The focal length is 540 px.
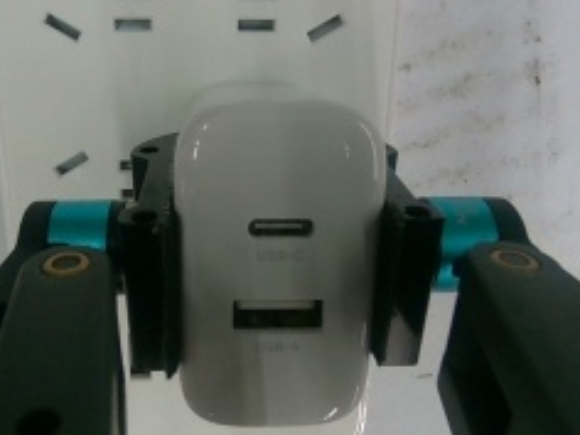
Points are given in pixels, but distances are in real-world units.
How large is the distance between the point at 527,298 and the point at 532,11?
4.16 inches

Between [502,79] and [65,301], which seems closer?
[65,301]

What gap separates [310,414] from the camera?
93mm

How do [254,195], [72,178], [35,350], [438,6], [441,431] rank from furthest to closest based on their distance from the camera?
[441,431]
[438,6]
[72,178]
[254,195]
[35,350]

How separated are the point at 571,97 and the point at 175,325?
0.128m

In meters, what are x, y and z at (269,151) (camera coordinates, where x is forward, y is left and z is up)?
(0.080, 0.003, 0.010)

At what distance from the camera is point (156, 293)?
0.258 feet

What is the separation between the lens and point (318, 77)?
0.372ft

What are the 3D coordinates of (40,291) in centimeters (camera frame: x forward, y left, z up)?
(6.2, 3.1, -0.9)

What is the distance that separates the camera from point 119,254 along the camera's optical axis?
0.254ft

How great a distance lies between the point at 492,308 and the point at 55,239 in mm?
59

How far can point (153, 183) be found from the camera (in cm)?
8.8

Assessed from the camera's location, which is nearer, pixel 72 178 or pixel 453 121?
pixel 72 178

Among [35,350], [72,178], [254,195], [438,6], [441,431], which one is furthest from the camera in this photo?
[441,431]

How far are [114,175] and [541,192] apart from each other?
12.0 cm

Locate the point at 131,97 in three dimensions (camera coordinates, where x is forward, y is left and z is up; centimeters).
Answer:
(10.8, 3.3, 2.5)

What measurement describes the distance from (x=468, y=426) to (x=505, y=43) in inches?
4.26

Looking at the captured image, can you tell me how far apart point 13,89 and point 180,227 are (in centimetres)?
5.5

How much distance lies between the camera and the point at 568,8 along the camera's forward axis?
0.486 ft

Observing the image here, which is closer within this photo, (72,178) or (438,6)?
(72,178)

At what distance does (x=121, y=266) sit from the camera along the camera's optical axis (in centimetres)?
7.8

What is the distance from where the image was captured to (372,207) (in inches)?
3.32

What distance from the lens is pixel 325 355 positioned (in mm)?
89
